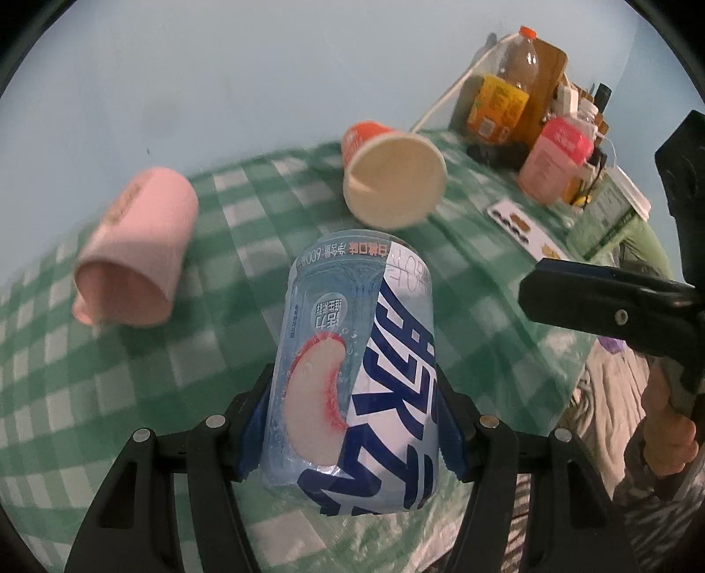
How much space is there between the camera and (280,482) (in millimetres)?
66

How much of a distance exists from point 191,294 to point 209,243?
0.049 meters

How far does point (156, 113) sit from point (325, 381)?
281mm

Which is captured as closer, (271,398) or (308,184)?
(271,398)

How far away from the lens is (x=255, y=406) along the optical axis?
0.273 feet

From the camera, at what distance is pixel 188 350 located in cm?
14.8

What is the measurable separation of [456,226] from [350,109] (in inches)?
8.12

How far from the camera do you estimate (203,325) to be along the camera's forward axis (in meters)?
0.160

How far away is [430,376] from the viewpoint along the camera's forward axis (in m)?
0.090

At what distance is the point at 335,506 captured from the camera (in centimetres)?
6.2

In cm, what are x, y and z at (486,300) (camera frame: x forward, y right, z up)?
(20.8, 11.4, -0.3)

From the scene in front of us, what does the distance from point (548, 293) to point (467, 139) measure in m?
0.449

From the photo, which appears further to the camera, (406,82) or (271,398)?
(406,82)

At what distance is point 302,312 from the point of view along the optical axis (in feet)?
0.333

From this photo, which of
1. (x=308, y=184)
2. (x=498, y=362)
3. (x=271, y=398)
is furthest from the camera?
(x=308, y=184)

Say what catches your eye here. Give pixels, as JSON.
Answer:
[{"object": "clear plastic cup", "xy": [356, 378]}]

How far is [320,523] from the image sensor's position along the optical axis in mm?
108

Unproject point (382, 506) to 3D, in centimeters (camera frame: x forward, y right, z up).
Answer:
(6.2, 0.9, -6.1)
